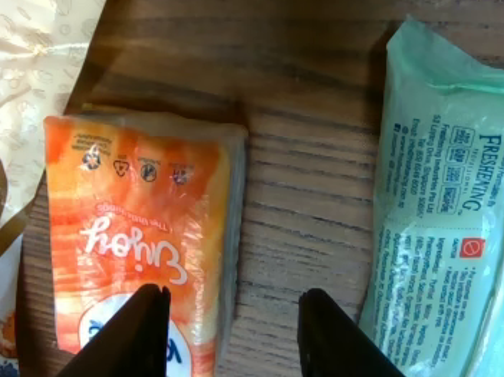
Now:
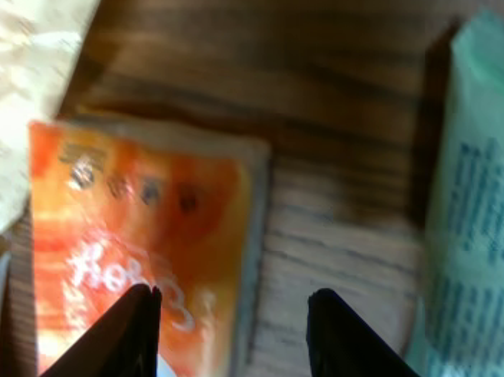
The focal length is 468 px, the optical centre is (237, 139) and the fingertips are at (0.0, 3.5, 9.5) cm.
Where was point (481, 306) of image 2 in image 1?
[415, 251]
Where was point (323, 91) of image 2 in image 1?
[289, 84]
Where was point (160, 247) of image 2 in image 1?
[157, 216]
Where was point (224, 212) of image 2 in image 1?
[209, 185]
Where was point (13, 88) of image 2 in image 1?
[31, 89]
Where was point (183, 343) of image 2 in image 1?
[179, 295]
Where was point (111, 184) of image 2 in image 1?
[116, 166]
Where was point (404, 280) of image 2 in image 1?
[361, 238]
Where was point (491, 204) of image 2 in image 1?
[417, 169]
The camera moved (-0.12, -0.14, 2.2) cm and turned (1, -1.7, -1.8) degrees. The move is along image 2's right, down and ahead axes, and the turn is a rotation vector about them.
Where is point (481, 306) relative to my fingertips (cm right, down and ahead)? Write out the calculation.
Match in image 1: (415, 251)
Lens distortion: small
Corrected for the turn = (415, 251) rotated by (-1, 1.7, 1.8) degrees = (428, 267)
Disparity in x = 428 - 481 = -53 px
Pixels from centre = 428 - 237 = 191 px
Depth = (focal length * move right - pixels from centre * move ahead) / disparity = (468 * (-0.12) - 191 * 2.2) / (-53) = (-56.16 - 420.2) / (-53) = -476.36 / (-53) = 9.0 cm
Right of the camera = (x - centre x) * depth / focal length = (481 - 237) * 9.0 / 468 = 4.7 cm
Down from the camera = (y - centre y) * depth / focal length = (306 - 139) * 9.0 / 468 = 3.2 cm
From the fingertips = (right, down, depth) - fingertips = (4.7, 3.2, 9.0) - (0.0, 3.5, 9.5) = (4.7, -0.3, -0.5) cm
Between the fingers? maybe
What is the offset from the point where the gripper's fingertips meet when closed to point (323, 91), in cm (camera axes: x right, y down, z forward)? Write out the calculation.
Match in image 1: (289, 84)
Lens distortion: small
Corrected for the turn = (289, 84) rotated by (-1, 1.7, 1.8) degrees = (305, 94)
Disparity in x = 305 - 323 = -18 px
Pixels from centre = 305 - 237 = 68 px
Depth = (focal length * move right - pixels from centre * move ahead) / disparity = (468 * (-0.12) - 68 * 2.2) / (-18) = (-56.16 - 149.6) / (-18) = -205.76 / (-18) = 11.4 cm
Right of the camera = (x - centre x) * depth / focal length = (323 - 237) * 11.4 / 468 = 2.1 cm
Down from the camera = (y - centre y) * depth / focal length = (91 - 139) * 11.4 / 468 = -1.2 cm
From the fingertips = (right, down, depth) - fingertips = (2.1, -1.2, 11.4) - (0.0, 3.5, 9.5) = (2.1, -4.7, 1.9) cm
Between the fingers? no
